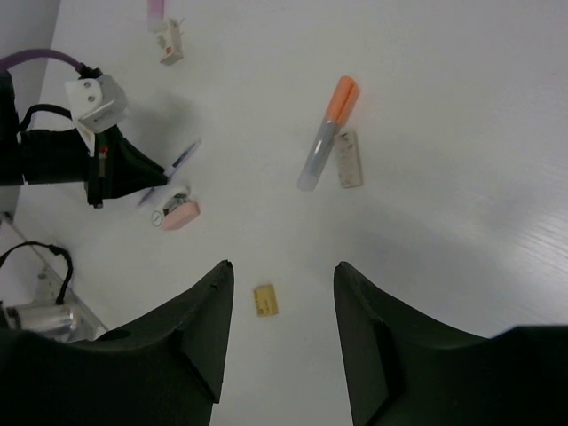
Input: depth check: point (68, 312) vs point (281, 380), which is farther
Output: Point (68, 312).
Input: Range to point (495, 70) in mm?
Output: About 284 mm.
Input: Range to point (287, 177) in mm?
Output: About 386 mm.
